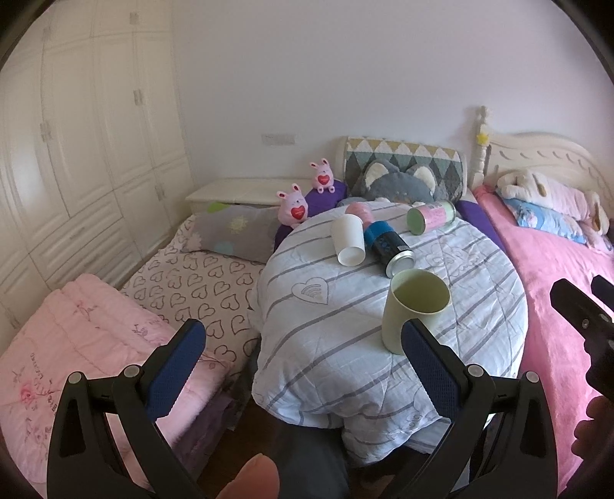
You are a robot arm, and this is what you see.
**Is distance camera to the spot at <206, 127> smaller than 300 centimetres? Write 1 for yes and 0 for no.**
1

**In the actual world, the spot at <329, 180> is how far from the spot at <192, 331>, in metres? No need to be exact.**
Approx. 1.08 metres.

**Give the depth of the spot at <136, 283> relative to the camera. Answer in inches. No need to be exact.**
Approx. 43 inches.

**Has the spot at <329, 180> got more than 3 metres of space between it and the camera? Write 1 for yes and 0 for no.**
0

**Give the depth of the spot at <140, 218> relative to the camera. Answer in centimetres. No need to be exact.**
Approx. 151 centimetres.

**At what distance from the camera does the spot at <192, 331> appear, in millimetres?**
Approx. 93 millimetres.

